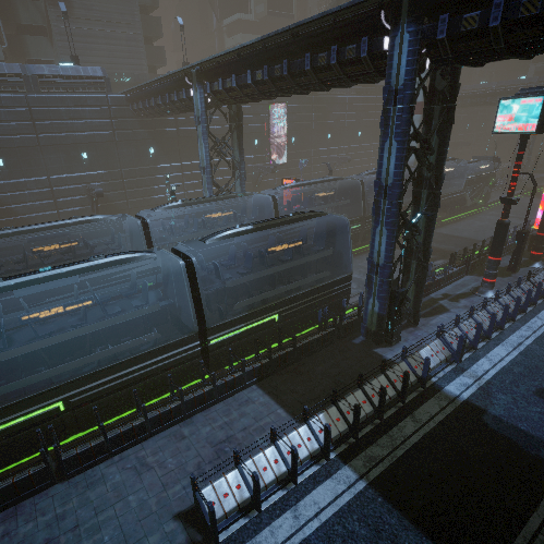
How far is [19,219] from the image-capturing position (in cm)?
2746

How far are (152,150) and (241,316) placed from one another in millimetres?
25680

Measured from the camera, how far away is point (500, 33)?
9455mm

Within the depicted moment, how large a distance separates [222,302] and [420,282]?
877cm

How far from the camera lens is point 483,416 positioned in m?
11.3

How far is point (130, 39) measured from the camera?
127 ft

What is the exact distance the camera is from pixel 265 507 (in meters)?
8.43

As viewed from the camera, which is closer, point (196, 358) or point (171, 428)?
point (171, 428)

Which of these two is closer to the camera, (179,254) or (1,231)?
(179,254)

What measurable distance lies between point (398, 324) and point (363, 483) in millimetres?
7193

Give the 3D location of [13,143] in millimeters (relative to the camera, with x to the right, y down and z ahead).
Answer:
(-19995, -9888, 26044)

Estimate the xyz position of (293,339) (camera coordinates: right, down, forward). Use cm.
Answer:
(80, 264, 1345)

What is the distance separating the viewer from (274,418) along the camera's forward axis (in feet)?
36.8

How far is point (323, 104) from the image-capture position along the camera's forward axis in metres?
44.6

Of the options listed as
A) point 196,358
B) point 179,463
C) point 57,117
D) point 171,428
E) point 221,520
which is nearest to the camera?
point 221,520

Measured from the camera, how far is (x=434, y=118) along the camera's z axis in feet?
44.7

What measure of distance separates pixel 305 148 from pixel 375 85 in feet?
48.6

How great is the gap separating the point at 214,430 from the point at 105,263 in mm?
6293

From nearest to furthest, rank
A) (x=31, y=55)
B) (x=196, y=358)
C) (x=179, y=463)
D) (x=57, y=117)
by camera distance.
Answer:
1. (x=179, y=463)
2. (x=196, y=358)
3. (x=57, y=117)
4. (x=31, y=55)

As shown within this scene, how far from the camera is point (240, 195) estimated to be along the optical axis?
2103 centimetres

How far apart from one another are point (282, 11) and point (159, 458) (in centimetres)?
6539

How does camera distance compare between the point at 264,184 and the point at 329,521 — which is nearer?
the point at 329,521

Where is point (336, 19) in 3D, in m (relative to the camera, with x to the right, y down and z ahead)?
(2.27, -9.14, 13.27)
